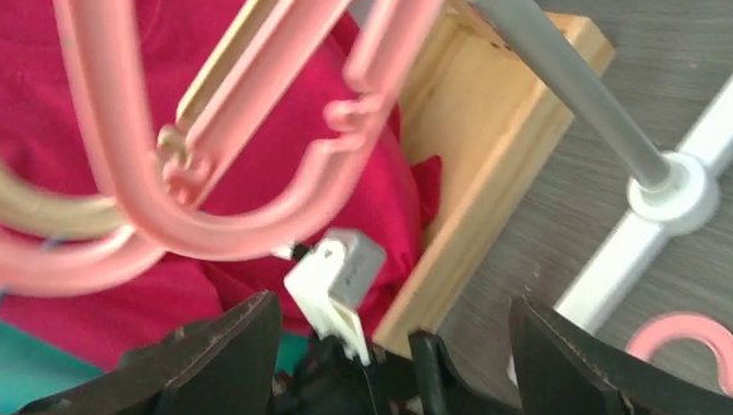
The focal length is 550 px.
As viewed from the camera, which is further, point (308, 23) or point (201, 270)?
point (201, 270)

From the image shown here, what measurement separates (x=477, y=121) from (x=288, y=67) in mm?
436

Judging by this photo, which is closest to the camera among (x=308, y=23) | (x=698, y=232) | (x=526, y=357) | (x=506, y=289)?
(x=526, y=357)

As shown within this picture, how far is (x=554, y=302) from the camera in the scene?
1.455 feet

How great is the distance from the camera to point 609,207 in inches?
17.40

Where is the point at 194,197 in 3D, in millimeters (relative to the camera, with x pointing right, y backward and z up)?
(-60, -196, 3)

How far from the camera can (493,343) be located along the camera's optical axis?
47.2 cm

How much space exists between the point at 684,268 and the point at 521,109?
0.199 meters

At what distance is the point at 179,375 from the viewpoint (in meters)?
0.089

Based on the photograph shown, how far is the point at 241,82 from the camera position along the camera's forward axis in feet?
0.611

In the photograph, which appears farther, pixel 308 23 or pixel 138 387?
pixel 308 23

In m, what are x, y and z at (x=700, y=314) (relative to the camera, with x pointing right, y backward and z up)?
(0.229, -0.353, -0.073)

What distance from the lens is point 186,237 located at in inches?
7.19

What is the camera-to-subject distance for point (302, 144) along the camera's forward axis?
0.492 metres

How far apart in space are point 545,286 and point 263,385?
371 millimetres

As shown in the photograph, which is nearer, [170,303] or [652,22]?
[170,303]

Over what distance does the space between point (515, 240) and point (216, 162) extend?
366 millimetres

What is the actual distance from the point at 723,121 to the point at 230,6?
1.271 feet

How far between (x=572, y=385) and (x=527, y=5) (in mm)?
211

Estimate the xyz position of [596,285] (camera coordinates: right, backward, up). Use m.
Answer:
(0.175, -0.403, -0.060)

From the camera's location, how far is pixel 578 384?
0.296 ft

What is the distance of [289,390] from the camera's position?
0.314 m

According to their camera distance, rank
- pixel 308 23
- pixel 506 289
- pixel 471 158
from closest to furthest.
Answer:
1. pixel 308 23
2. pixel 506 289
3. pixel 471 158
